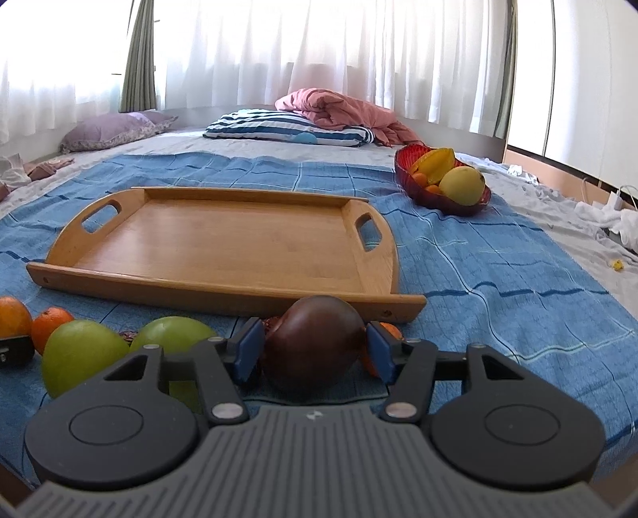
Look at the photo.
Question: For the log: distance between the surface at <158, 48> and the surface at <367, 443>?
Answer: 210.6 centimeters.

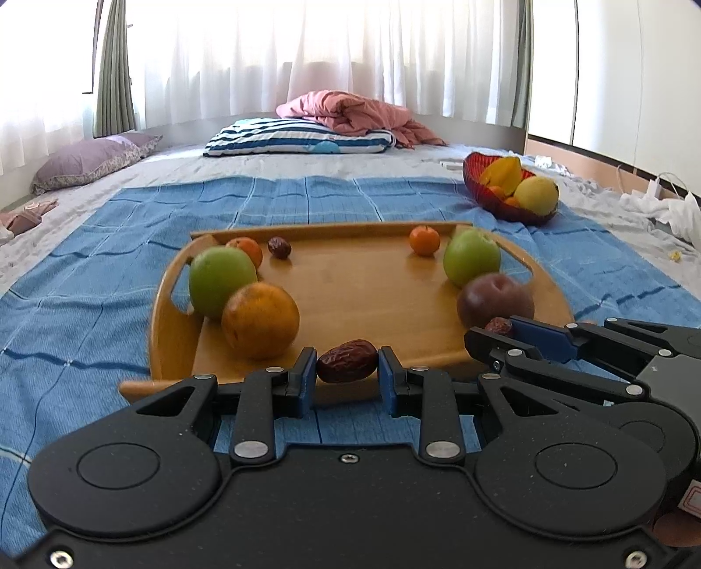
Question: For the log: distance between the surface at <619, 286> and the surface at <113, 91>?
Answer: 195.5 centimeters.

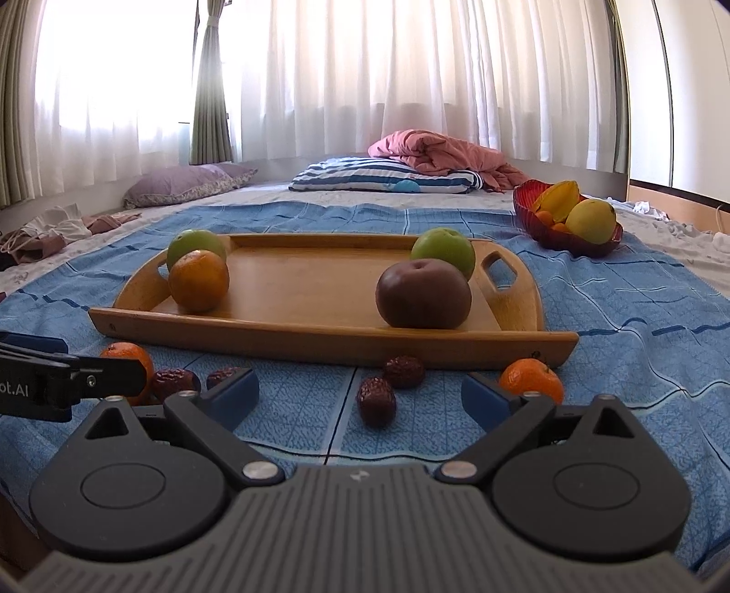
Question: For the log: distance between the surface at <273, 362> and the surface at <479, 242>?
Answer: 28.9 centimeters.

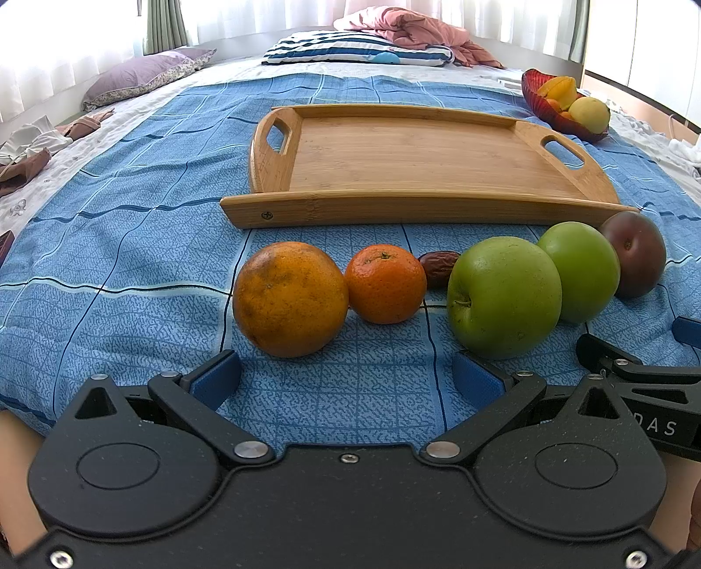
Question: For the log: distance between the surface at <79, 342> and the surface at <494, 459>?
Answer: 21.7 centimeters.

